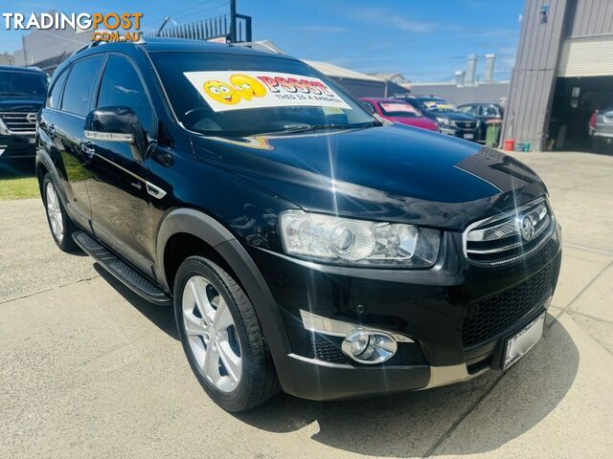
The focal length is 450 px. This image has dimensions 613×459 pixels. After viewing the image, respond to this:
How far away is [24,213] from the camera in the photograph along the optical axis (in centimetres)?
586

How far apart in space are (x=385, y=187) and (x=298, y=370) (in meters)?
0.81

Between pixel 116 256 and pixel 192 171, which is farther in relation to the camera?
pixel 116 256

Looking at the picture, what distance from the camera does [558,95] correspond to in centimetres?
1439

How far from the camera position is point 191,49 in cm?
294

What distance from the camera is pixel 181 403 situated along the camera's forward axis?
2.29 metres

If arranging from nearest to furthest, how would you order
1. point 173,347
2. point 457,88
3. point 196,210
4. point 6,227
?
1. point 196,210
2. point 173,347
3. point 6,227
4. point 457,88

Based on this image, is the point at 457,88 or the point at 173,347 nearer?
the point at 173,347

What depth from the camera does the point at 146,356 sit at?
2684mm

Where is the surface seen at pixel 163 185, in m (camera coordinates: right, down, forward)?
(-0.73, -0.22, 2.29)

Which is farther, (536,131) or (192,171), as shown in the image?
(536,131)

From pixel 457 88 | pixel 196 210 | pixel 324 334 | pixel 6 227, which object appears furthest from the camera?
pixel 457 88

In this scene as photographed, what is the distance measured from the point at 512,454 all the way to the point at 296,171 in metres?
1.53

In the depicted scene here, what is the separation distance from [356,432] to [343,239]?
98cm

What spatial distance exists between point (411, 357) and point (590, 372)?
4.73 feet

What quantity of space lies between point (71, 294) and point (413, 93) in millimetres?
42688

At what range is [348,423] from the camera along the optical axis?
7.03 feet

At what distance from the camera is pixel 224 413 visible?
2.22 metres

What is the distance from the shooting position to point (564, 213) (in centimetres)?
585

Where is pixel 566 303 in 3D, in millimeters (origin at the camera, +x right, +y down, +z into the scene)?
(1919, 548, 3336)

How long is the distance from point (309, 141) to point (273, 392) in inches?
48.4

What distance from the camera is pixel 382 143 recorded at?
7.83 feet

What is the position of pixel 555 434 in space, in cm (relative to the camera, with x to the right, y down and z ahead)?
(113, 94, 206)
